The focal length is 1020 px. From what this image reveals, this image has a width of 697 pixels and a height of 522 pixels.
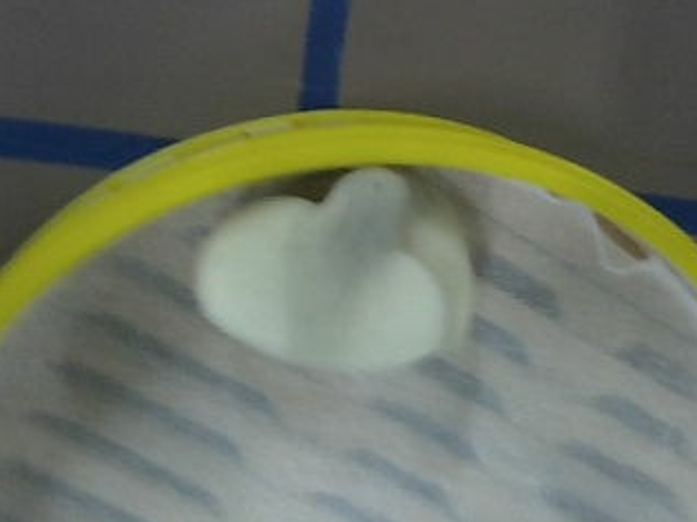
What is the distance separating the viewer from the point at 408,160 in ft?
0.77

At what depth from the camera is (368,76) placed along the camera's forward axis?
0.27 metres

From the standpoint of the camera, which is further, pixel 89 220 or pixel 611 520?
pixel 611 520

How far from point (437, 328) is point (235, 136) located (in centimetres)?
7.0

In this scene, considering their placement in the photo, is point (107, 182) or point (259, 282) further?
point (107, 182)

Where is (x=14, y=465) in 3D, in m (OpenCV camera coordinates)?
(-0.080, 0.049, 0.247)

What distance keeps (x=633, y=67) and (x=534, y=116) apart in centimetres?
3.0

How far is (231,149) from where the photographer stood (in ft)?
0.77

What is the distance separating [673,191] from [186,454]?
0.490 ft

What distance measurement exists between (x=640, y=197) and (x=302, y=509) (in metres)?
0.12

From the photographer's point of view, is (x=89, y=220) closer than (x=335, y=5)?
Yes

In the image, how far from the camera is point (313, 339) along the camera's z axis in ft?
0.78

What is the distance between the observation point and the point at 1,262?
26.2 centimetres

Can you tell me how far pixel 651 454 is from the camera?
0.845 feet

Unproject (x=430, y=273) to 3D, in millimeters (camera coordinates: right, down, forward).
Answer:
(19, 3, 236)

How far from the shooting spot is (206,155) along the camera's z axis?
0.769 feet

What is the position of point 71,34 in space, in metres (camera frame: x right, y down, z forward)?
(-0.068, -0.056, 0.255)

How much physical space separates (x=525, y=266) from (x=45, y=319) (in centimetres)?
11.6

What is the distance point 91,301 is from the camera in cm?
24.3

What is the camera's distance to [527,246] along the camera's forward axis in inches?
9.78

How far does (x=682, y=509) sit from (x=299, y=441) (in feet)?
0.32
